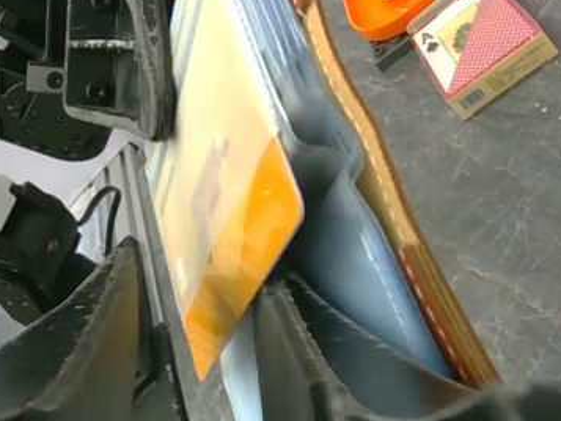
larger camera distance the point at <156, 358> or the point at <373, 404> - the point at <156, 358>
farther from lens, the point at <513, 10> or the point at <255, 162> - the point at <513, 10>
less depth (the point at <269, 139> vs the point at <541, 187>) - the point at <269, 139>
estimated 3D distance, the point at <373, 404> to the point at <535, 366> - 26.2 centimeters
dist the point at <156, 358> to the point at <269, 139> - 43.2 centimeters
range to the point at <535, 366> - 31.0 centimeters
